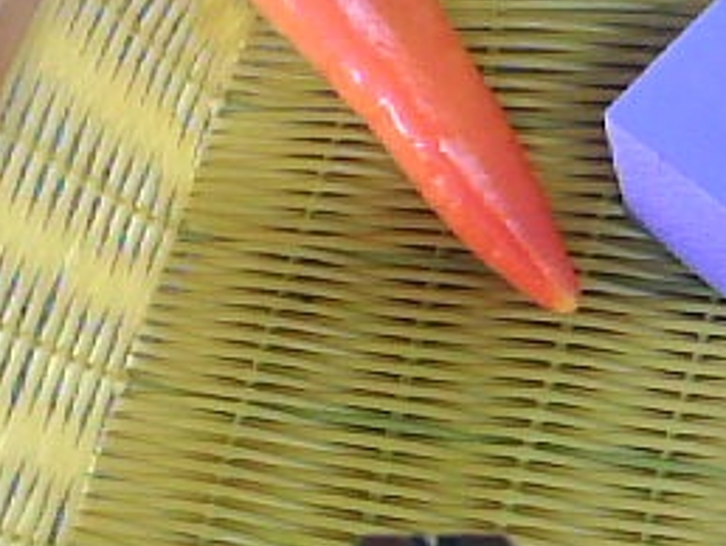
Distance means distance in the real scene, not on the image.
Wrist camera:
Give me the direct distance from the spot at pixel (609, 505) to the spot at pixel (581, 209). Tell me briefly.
It comes to 7.9 cm.
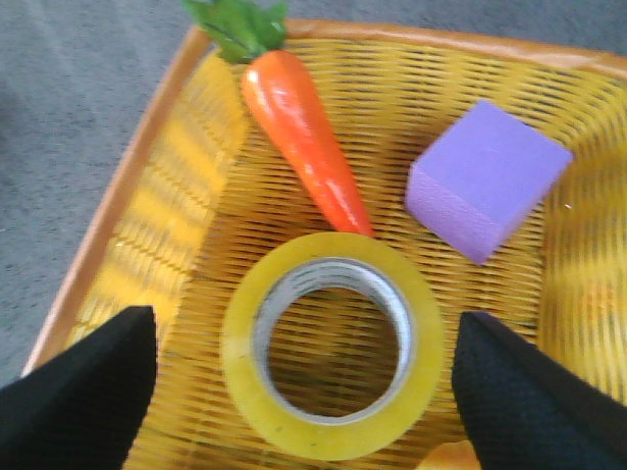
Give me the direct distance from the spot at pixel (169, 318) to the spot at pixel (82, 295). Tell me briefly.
It comes to 6.3 cm.
